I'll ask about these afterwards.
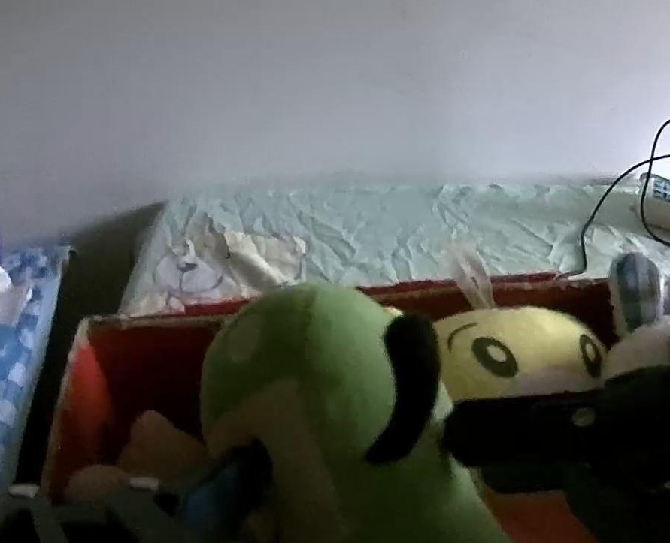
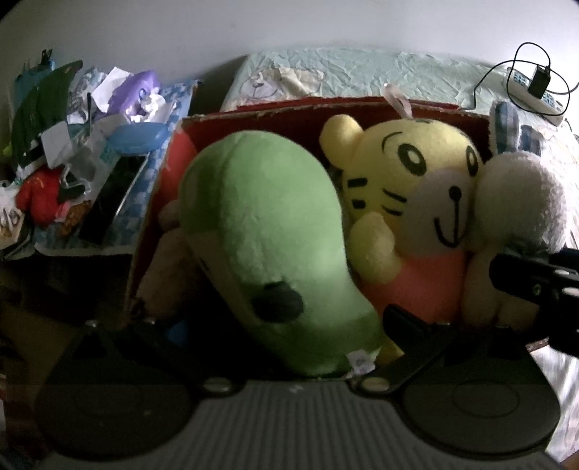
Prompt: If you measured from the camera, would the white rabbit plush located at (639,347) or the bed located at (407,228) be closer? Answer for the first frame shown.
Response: The white rabbit plush.

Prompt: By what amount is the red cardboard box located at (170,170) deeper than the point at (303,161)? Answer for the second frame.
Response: About 0.073 m.

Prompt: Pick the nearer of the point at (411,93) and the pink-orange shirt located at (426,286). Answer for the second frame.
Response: The pink-orange shirt located at (426,286) is closest.

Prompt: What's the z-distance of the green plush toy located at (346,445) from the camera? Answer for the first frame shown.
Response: 0.120 m.

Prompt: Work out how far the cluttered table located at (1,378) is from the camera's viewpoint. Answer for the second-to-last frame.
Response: About 0.399 m from the camera.

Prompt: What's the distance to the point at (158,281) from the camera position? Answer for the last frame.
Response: 0.127 m.

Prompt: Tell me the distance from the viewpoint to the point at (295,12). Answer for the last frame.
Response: 0.406 m, roughly.

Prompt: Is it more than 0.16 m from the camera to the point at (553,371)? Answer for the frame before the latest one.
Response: Yes.

